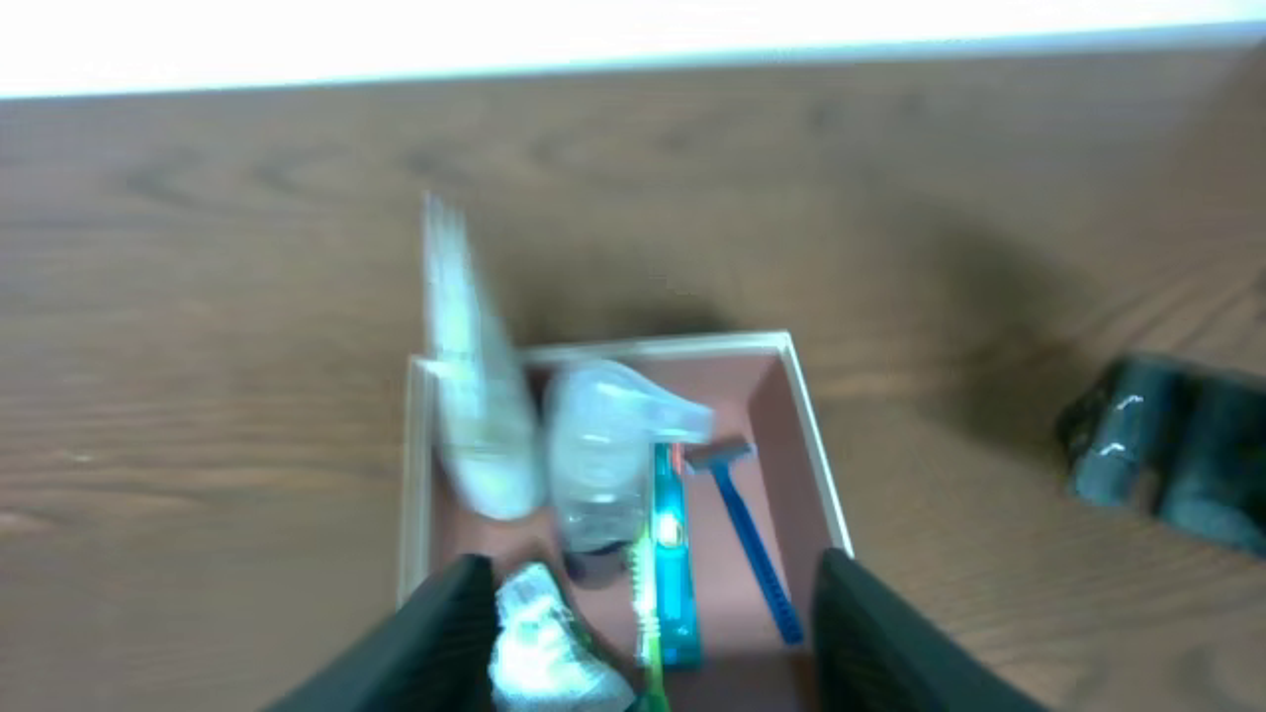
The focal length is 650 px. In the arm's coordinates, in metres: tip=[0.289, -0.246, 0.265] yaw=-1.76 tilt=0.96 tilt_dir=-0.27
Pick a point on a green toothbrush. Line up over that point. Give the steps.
Green toothbrush: pixel (643, 614)
Going straight down, the gripper lands at: (576, 669)
Gap right in the picture ≈ 0.035 m
Gap up in the picture ≈ 0.029 m
Picture right, in the arm's axes = (cos(yaw), sin(yaw)) = (cos(-1.76), sin(-1.76)) = (-0.188, -0.982)
Picture up, in the arm's axes = (-sin(yaw), cos(yaw)) = (0.982, -0.188)
Move = gap right × picture right + gap up × picture up = 0.035 × (-0.188, -0.982) + 0.029 × (0.982, -0.188) = (0.022, -0.040) m
New position = tip + move = (0.289, -0.246) + (0.022, -0.040) = (0.311, -0.286) m
Distance to move = √(0.022² + (-0.040)²) = 0.046 m
Lined up already (within 0.02 m)? 0.046 ≥ 0.02, so no
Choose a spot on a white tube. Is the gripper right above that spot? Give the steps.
White tube: pixel (475, 396)
Going straight down, the gripper lands at: (576, 669)
Gap right in the picture ≈ -0.041 m
Gap up in the picture ≈ 0.073 m
Picture right, in the arm's axes = (cos(yaw), sin(yaw)) = (cos(-1.76), sin(-1.76)) = (-0.188, -0.982)
Picture up, in the arm's axes = (-sin(yaw), cos(yaw)) = (0.982, -0.188)
Move = gap right × picture right + gap up × picture up = -0.041 × (-0.188, -0.982) + 0.073 × (0.982, -0.188) = (0.079, 0.027) m
New position = tip + move = (0.289, -0.246) + (0.079, 0.027) = (0.368, -0.219) m
Distance to move = √(0.079² + 0.027²) = 0.083 m
Lined up (within 0.02 m)? 0.083 ≥ 0.02, so no
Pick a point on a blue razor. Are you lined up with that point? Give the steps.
Blue razor: pixel (748, 525)
Going straight down, the gripper lands at: (576, 669)
Gap right in the picture ≈ 0.098 m
Gap up in the picture ≈ 0.080 m
Picture right, in the arm's axes = (cos(yaw), sin(yaw)) = (cos(-1.76), sin(-1.76)) = (-0.188, -0.982)
Picture up, in the arm's axes = (-sin(yaw), cos(yaw)) = (0.982, -0.188)
Move = gap right × picture right + gap up × picture up = 0.098 × (-0.188, -0.982) + 0.080 × (0.982, -0.188) = (0.060, -0.111) m
New position = tip + move = (0.289, -0.246) + (0.060, -0.111) = (0.349, -0.357) m
Distance to move = √(0.060² + (-0.111)²) = 0.126 m
Lined up (within 0.02 m)? 0.126 ≥ 0.02, so no
